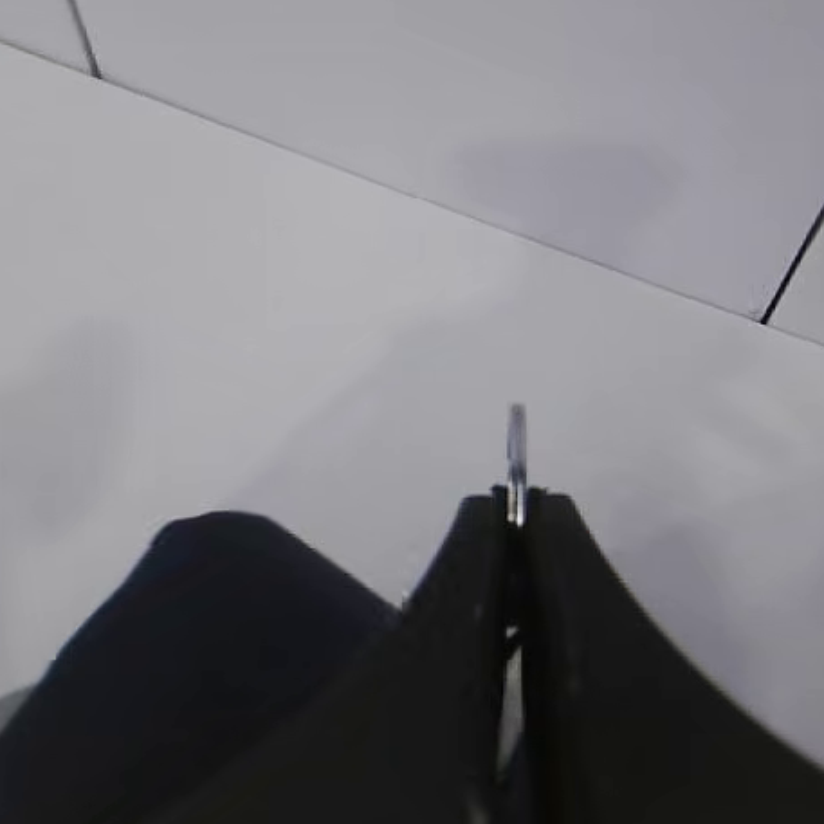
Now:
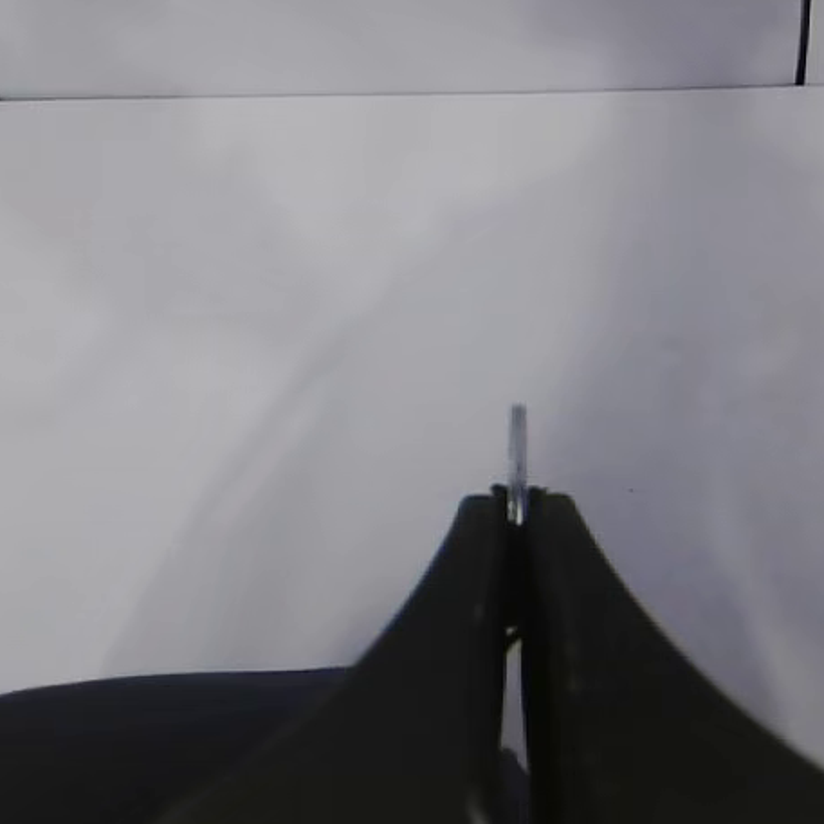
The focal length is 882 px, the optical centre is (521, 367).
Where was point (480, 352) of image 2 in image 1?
[474, 437]
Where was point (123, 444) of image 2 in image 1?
[143, 412]
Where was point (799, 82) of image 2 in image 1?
[764, 321]
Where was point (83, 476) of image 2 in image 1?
[98, 428]
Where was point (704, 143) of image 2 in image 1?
[686, 340]
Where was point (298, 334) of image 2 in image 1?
[325, 372]
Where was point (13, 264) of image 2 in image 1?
[81, 226]
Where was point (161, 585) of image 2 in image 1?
[145, 541]
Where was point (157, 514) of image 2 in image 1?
[158, 481]
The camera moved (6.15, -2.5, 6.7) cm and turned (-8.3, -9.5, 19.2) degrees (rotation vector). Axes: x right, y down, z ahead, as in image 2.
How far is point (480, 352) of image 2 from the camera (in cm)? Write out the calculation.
Same point in image 1: (474, 437)
Lens distortion: small
Corrected for the turn = (474, 437) rotated by (8.3, 9.5, -19.2) degrees = (623, 298)
Disparity in x = 623 - 480 = 143 px
Pixels from centre = 623 - 521 = 102 px
Depth = (focal length · move right - pixels from centre · move ahead) / disparity = (882 · 6.15 - 102 · 6.7) / 143 = (5424.3 - 683.4) / 143 = 4740.9 / 143 = 33.2 cm
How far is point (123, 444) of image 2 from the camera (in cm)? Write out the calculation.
Same point in image 1: (143, 412)
Lens distortion: small
Corrected for the turn = (143, 412) rotated by (8.3, 9.5, -19.2) degrees = (318, 379)
Disparity in x = 318 - 123 = 195 px
Pixels from centre = 318 - 521 = -203 px
Depth = (focal length · move right - pixels from centre · move ahead) / disparity = (882 · 6.15 - (-203) · 6.7) / 195 = (5424.3 - (-1360.1)) / 195 = 6784.4 / 195 = 34.8 cm
